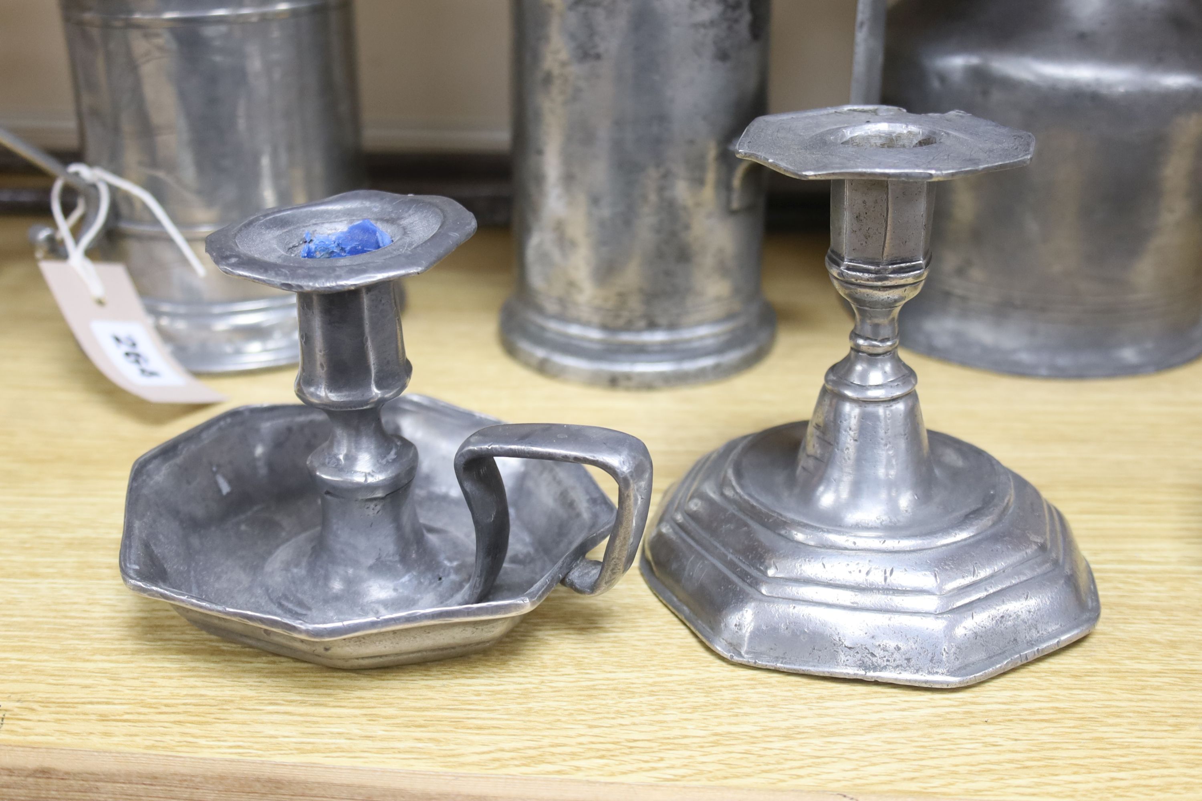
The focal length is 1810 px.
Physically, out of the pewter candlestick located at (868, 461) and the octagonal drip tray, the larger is the pewter candlestick.
